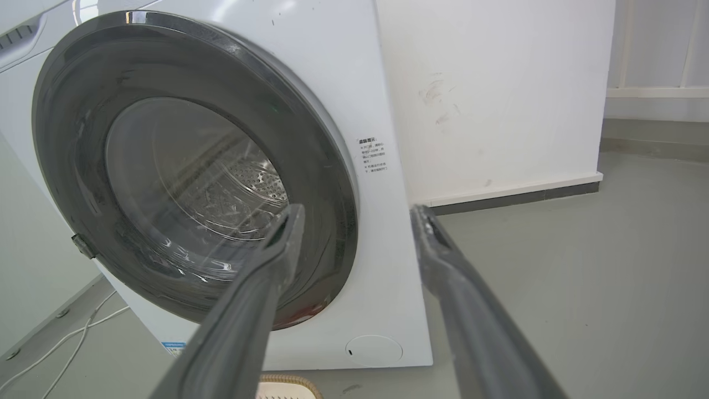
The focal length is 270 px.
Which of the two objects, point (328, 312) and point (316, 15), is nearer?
point (316, 15)

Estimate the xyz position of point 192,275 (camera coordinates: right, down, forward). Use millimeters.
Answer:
(-286, 141, 484)

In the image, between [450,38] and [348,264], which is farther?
[450,38]

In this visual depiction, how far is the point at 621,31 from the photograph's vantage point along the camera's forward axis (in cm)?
102.9

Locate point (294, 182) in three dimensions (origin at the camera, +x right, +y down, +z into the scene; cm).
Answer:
(-7.5, -1.9, 35.5)

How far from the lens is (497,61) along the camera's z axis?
826 millimetres

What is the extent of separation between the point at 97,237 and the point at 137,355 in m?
0.625

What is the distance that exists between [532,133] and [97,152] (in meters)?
1.125

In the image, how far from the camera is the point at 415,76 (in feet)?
2.967

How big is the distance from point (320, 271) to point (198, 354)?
14.06 inches

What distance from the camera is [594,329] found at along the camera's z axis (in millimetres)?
562

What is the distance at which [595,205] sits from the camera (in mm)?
912

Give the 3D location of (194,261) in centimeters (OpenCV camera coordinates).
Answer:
(-28.7, 11.6, 49.2)

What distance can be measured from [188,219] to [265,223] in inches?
5.81

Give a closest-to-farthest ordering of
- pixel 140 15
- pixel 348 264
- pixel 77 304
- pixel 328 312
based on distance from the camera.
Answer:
pixel 140 15 < pixel 348 264 < pixel 328 312 < pixel 77 304

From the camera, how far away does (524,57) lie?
80.5cm

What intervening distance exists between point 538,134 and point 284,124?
932 mm

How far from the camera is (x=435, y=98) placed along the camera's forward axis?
92.2 cm

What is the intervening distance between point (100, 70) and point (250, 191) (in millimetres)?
256

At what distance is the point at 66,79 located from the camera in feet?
1.051

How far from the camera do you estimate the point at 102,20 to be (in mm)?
280

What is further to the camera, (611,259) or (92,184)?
(611,259)

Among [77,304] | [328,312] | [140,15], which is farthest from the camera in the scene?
[77,304]
